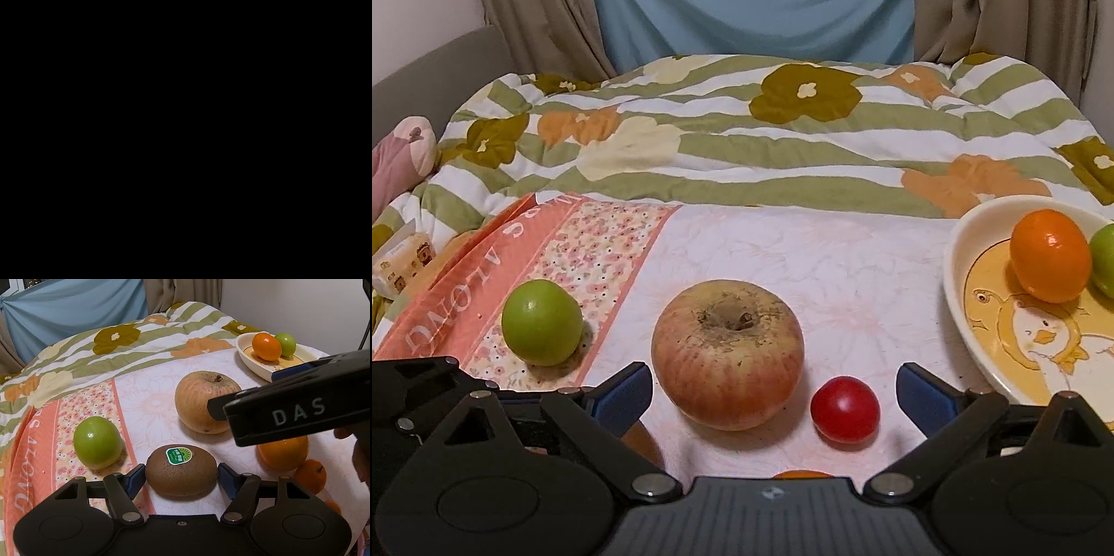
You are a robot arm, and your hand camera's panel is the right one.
the orange fruit @ x=1051, y=255 → the red fruit @ x=844, y=410 length - 153mm.
the apple @ x=727, y=353 aperture needed - 68mm.
more remote of the orange fruit @ x=1051, y=255 and the apple @ x=727, y=353 - The orange fruit.
estimated depth of the red fruit @ x=844, y=410 - 177mm.
